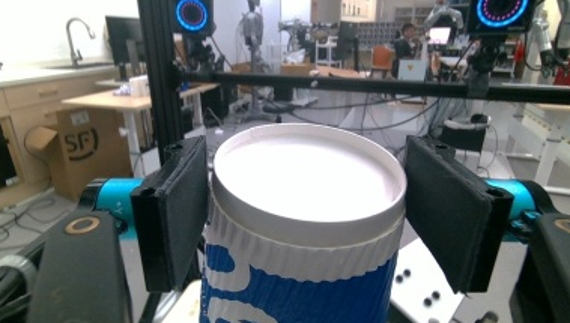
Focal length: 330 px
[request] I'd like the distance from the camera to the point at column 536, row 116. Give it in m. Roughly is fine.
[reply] 2.62 m from the camera.
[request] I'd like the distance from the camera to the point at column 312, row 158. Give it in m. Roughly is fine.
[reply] 0.11 m from the camera.
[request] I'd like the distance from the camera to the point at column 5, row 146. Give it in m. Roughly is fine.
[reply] 2.11 m from the camera.
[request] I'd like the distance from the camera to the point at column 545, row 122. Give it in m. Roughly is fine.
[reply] 2.46 m from the camera.
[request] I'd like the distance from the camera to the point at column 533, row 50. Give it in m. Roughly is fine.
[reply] 3.30 m from the camera.
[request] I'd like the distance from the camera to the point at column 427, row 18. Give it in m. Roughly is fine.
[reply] 5.00 m from the camera.
